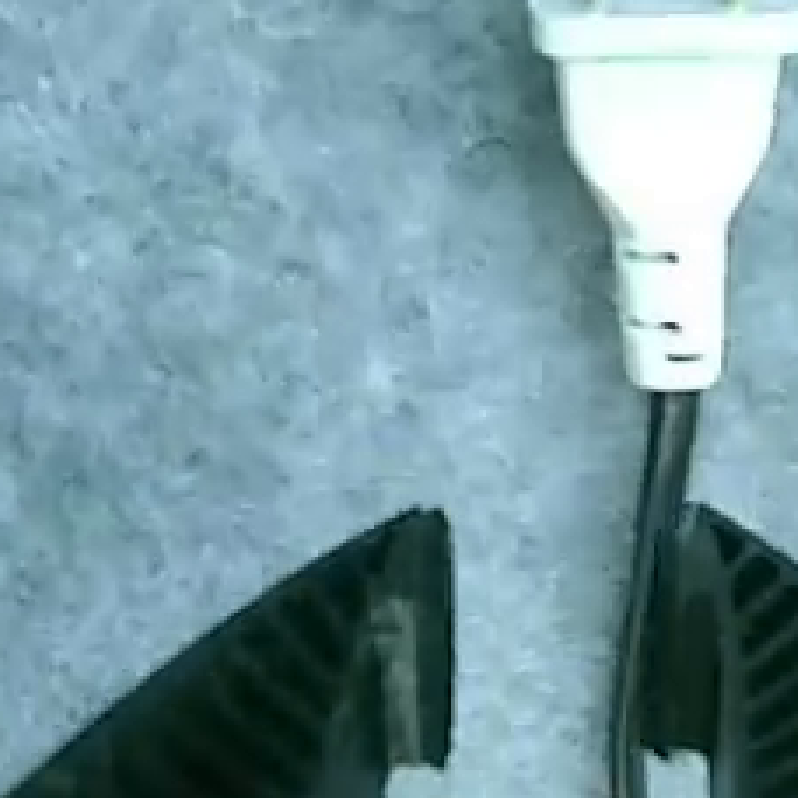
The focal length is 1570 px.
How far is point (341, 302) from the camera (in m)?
0.16
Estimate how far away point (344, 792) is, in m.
0.10
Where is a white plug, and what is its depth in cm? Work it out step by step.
Location: (670, 68)
Endpoints: (568, 136), (780, 75)
Apparent size = sqrt((780 - 568)^2 + (136 - 75)^2) = 221 px
True size: about 2.0 cm
Distance from the camera = focal length * true size / apparent size = 1570 * 2.0 / 221 = 14.2 cm
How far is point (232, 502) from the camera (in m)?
0.17
